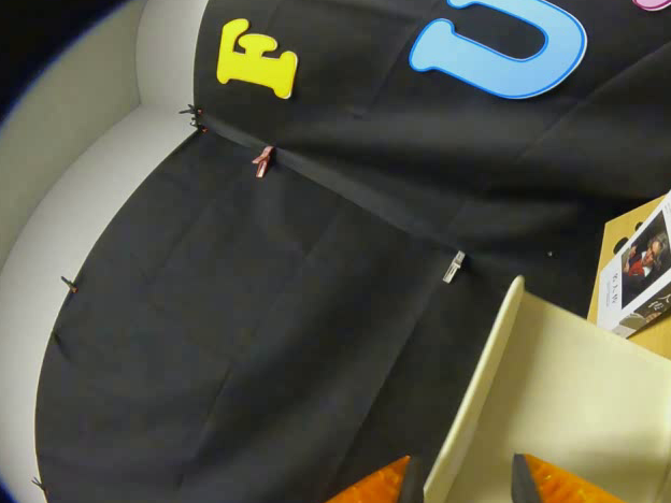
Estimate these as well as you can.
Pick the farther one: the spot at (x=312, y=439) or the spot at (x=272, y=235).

The spot at (x=272, y=235)

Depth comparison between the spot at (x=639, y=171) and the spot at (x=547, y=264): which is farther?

The spot at (x=547, y=264)

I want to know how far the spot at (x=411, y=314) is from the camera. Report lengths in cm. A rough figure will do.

Around 95 cm

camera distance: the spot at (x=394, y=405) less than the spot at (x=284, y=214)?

Yes

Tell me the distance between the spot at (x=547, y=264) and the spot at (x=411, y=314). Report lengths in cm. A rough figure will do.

Around 43 cm

